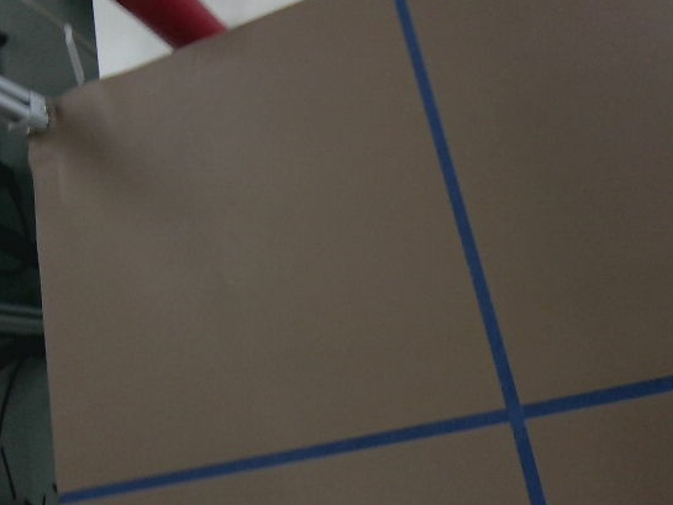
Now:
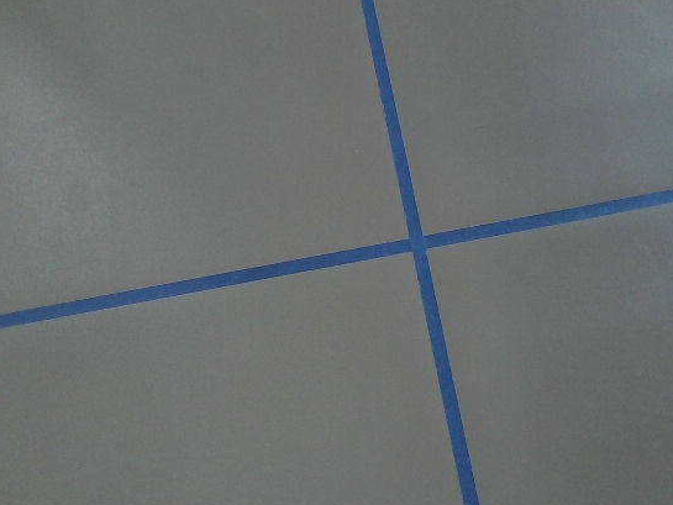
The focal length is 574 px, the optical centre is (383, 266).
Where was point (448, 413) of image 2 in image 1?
out of view
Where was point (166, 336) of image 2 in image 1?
out of view
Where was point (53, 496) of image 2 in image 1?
out of view
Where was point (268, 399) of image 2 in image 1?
out of view
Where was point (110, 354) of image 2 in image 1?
out of view
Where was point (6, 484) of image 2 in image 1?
out of view
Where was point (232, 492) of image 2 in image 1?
out of view
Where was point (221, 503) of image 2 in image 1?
out of view
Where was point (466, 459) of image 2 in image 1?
out of view
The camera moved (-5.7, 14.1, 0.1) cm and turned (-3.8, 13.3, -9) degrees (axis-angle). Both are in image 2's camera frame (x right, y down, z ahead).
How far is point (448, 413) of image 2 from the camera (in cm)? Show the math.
Match in image 1: out of view, so can't triangulate
Depth ≈ 39.2 cm
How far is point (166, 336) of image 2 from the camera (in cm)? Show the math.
Match in image 1: out of view, so can't triangulate
Depth ≈ 40.9 cm
